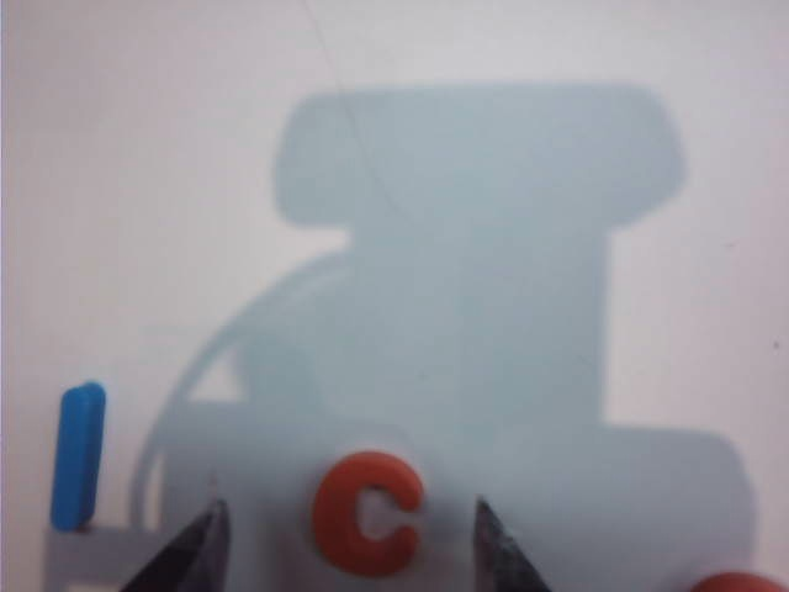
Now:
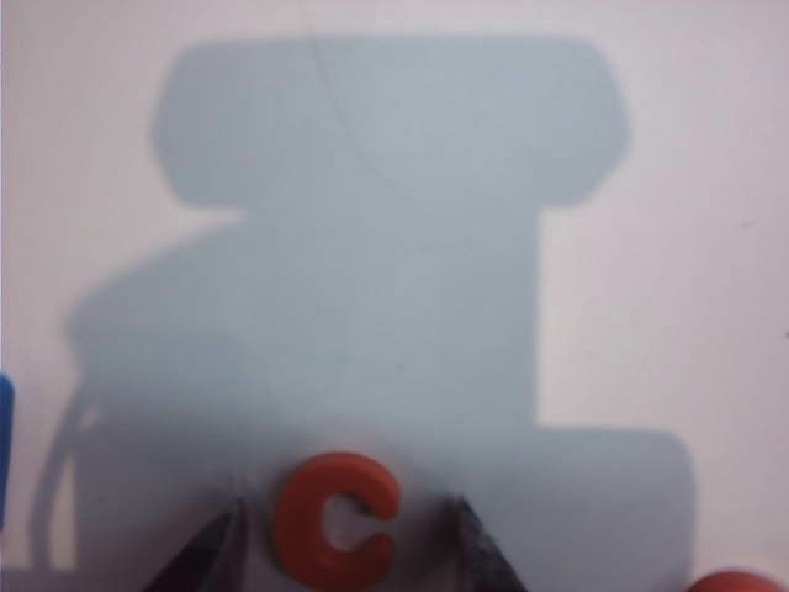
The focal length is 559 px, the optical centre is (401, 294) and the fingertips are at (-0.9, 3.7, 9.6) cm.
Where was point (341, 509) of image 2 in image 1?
[373, 501]
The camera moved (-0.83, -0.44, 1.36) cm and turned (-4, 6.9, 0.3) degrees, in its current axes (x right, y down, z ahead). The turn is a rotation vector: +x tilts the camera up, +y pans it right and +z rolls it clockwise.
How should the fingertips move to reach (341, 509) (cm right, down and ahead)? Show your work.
Match in image 1: (373, 501)
Lens distortion: small
With the camera's turn undone = (373, 501) rotated by (4, -6.9, -0.3) degrees = (307, 460)
Parallax in y = 460 - 509 = -49 px
Pixels from centre = 460 - 294 = 166 px
Depth = (focal length * move down - pixels from centre * move ahead) / parallax = (559 * (-0.44) - 166 * 1.36) / (-49) = (-245.96 - 225.76) / (-49) = -471.72 / (-49) = 9.6 cm
Right of the camera = (x - centre x) * depth / focal length = (341 - 401) * 9.6 / 559 = -1.0 cm
Down from the camera = (y - centre y) * depth / focal length = (509 - 294) * 9.6 / 559 = 3.7 cm
From the fingertips = (right, down, depth) - fingertips = (-1.0, 3.7, 9.6) - (-0.9, 3.7, 9.6) = (-0.1, 0.0, 0.0) cm
Would the fingertips close on that exact spot? yes
